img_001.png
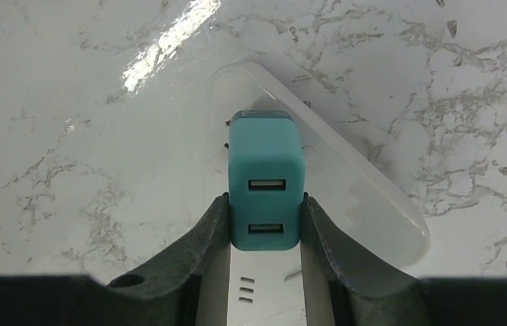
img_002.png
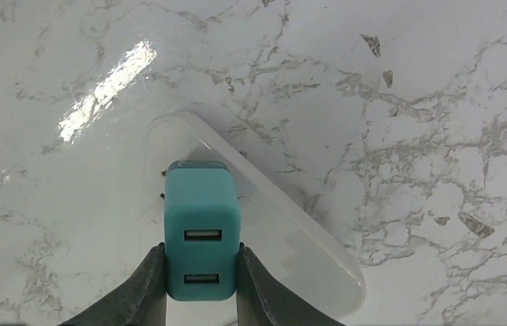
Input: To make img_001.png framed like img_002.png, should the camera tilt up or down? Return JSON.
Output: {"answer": "up"}
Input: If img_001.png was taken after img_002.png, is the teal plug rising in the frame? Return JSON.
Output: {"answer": "yes"}
